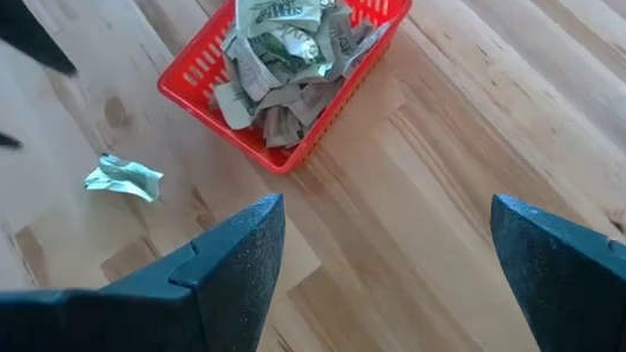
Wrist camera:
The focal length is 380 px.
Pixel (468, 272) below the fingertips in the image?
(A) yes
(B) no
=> A
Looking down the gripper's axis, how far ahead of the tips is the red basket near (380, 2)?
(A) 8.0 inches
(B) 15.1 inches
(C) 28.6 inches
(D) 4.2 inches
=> A
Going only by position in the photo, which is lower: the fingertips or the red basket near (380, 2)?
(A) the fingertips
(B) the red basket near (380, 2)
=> A
